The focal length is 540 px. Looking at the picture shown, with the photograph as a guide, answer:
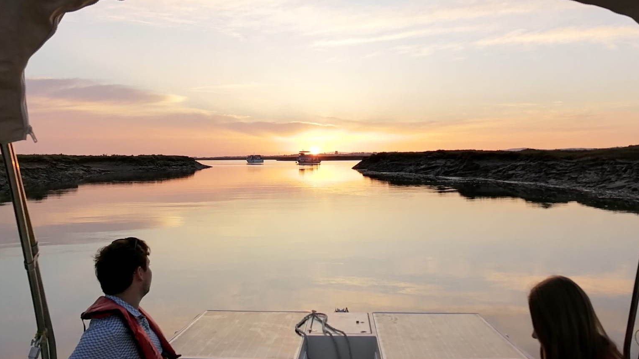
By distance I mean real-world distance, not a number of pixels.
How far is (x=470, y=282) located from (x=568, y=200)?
1440cm

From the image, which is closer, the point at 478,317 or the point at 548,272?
the point at 478,317

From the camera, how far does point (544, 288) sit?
1628 mm

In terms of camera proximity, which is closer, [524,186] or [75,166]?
[524,186]

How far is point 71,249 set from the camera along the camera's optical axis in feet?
34.7

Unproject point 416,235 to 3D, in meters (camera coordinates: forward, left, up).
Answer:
(12.37, -2.22, -1.29)

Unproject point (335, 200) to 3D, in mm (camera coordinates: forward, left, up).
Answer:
(22159, -678, -844)

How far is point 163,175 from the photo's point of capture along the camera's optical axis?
57.1m

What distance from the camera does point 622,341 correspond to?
5.69 m

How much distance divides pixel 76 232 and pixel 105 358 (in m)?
12.0

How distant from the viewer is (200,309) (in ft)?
21.9

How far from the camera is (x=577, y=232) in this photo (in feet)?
40.2

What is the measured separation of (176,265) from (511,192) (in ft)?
64.4

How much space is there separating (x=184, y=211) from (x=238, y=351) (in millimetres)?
15133

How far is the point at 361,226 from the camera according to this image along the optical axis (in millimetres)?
14078

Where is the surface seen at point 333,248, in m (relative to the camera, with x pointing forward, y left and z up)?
(10.82, -0.29, -1.38)

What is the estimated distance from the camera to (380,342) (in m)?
3.20

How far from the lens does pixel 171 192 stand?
27.0 m

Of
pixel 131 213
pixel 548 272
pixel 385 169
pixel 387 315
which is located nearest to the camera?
pixel 387 315

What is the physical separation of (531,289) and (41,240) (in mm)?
12137

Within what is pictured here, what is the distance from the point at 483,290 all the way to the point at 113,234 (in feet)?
27.7

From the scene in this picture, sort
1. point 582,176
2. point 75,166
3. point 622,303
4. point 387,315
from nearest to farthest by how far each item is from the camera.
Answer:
point 387,315
point 622,303
point 582,176
point 75,166

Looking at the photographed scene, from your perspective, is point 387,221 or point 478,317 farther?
point 387,221
